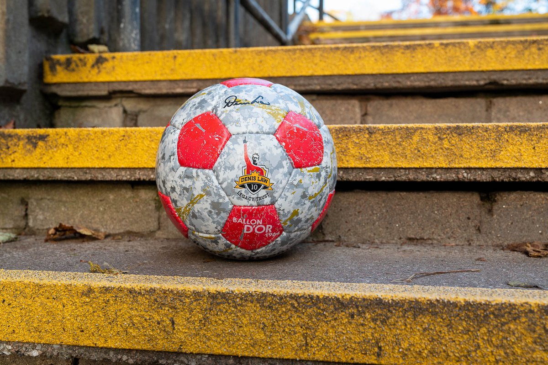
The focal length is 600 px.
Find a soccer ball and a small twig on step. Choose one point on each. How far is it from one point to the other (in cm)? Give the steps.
Soccer ball: at (246, 169), depth ≈ 70.3 cm
Small twig on step: at (427, 274), depth ≈ 71.6 cm
Gap in the image plane ≈ 24.7 cm
Depth gap = 71.6 - 70.3 = 1.3 cm
Straight-line distance = √(gap in the image plane² + depth gap²) = √(24.7² + 1.3²) = 24.7 cm
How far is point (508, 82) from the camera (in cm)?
100.9
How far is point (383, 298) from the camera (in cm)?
61.2
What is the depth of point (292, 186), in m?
0.720
